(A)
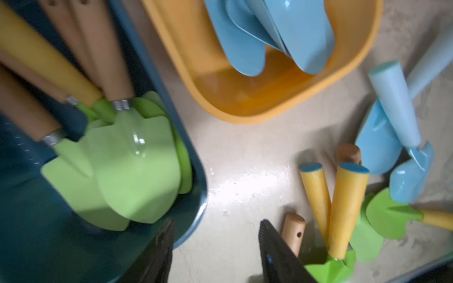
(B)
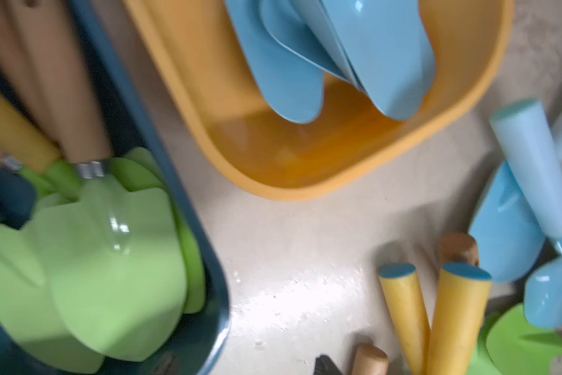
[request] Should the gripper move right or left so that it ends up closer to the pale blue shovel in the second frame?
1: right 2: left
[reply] 1
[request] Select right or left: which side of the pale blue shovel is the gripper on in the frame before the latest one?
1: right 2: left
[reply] 2
